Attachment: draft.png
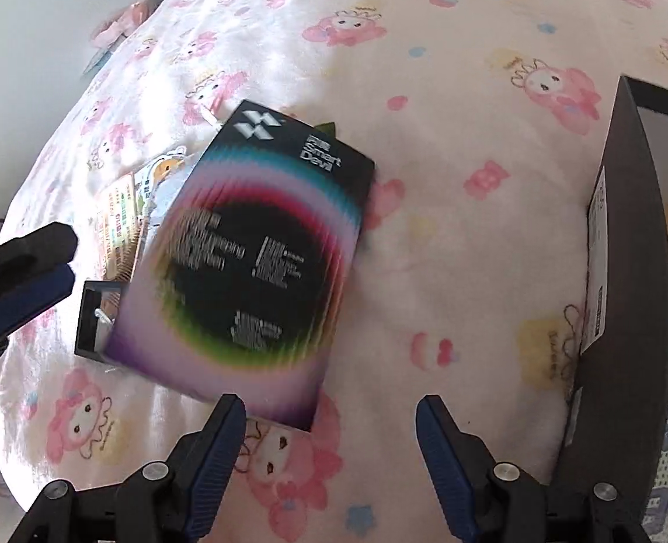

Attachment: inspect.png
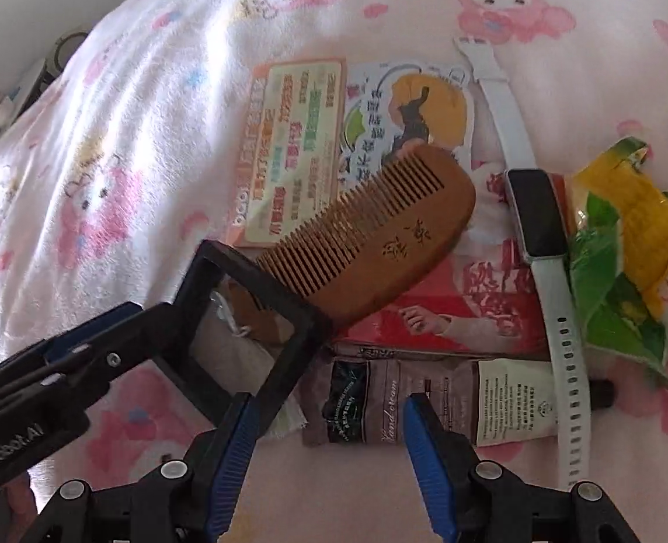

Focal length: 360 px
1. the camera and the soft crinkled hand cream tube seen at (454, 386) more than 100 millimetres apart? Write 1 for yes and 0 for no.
1
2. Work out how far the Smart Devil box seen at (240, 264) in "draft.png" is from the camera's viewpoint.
The camera is 182 millimetres from the Smart Devil box seen at (240, 264) in "draft.png".
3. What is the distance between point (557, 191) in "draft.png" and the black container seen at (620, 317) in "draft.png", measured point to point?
It's about 110 millimetres.
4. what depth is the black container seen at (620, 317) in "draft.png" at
Its depth is about 108 millimetres.
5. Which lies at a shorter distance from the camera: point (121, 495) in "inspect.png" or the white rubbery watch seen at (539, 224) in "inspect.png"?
Point (121, 495) in "inspect.png" is the nearer one.
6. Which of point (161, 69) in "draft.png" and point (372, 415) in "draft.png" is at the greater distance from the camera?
Probably point (161, 69) in "draft.png".
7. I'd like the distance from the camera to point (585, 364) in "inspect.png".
127 millimetres, roughly.
